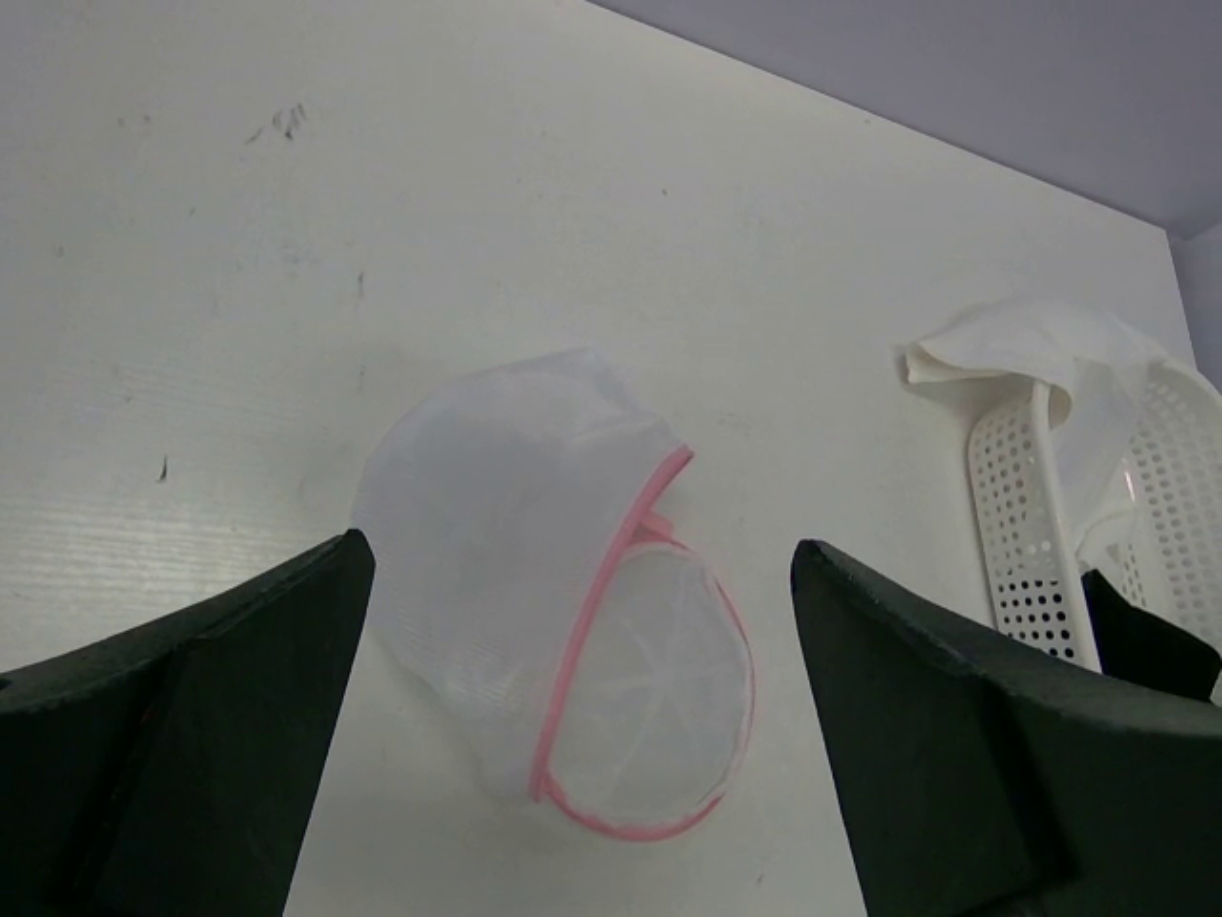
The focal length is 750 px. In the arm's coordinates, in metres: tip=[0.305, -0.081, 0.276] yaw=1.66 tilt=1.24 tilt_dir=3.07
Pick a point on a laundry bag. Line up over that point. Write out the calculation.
Laundry bag: pixel (480, 497)
Going straight down, the gripper lands at: (384, 646)
Gap right in the picture ~ 0.044 m
Gap up in the picture ~ 0.083 m
Picture right, in the arm's axes = (cos(yaw), sin(yaw)) = (cos(1.66), sin(1.66)) = (-0.089, 0.996)
Picture up, in the arm's axes = (-sin(yaw), cos(yaw)) = (-0.996, -0.089)
Move = gap right * picture right + gap up * picture up = 0.044 * (-0.089, 0.996) + 0.083 * (-0.996, -0.089) = (-0.087, 0.036) m
New position = tip + move = (0.305, -0.081) + (-0.087, 0.036) = (0.218, -0.045) m
Length of the move = sqrt((-0.087)**2 + 0.036**2) = 0.094 m
Lined up to begin with (within 0.02 m)? 0.094 >= 0.02, so no
